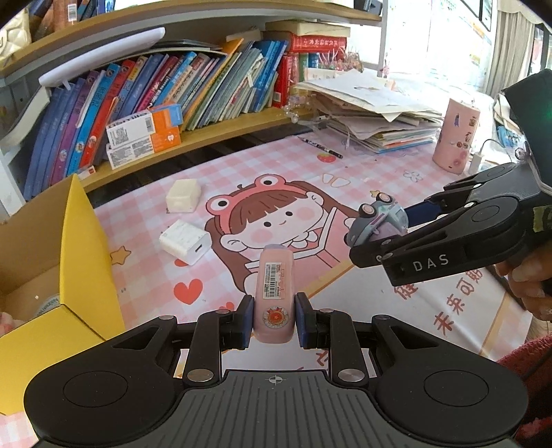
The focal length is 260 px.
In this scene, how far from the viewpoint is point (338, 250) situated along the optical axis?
0.312m

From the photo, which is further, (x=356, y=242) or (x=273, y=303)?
(x=356, y=242)

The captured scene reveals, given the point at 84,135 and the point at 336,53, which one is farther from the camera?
the point at 336,53

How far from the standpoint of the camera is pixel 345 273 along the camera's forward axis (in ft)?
0.939

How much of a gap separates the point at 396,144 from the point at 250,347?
51.7 centimetres

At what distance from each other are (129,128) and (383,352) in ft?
1.571

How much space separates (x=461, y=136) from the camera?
41.2 centimetres

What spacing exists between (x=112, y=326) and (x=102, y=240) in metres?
0.152

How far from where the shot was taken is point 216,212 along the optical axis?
365 mm

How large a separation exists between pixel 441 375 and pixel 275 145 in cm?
52.7

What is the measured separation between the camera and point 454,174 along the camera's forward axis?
471mm

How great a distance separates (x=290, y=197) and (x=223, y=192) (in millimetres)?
107

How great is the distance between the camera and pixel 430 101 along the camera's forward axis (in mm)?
926

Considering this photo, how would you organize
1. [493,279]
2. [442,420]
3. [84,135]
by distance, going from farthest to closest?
[84,135], [493,279], [442,420]

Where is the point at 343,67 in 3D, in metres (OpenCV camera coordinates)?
(0.184, -0.471, 0.583)

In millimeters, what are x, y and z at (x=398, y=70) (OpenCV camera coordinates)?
(650, -893, 1049)

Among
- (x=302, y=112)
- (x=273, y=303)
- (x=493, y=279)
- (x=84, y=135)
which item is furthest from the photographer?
(x=302, y=112)

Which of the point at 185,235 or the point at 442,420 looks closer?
the point at 442,420

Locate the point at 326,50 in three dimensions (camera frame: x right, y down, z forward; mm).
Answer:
(139, -524, 572)

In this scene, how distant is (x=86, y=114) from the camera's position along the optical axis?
0.340m

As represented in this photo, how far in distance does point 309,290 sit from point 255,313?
0.466 feet

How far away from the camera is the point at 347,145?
0.494 meters

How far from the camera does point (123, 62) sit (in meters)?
0.331
